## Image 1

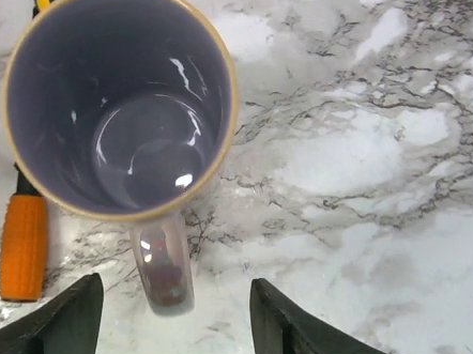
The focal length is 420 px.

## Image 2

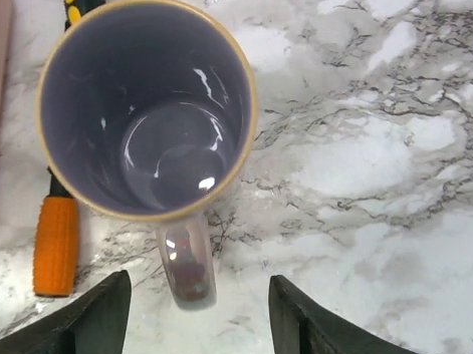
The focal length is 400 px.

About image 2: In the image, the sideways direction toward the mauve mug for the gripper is left.
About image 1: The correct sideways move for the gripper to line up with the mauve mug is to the left.
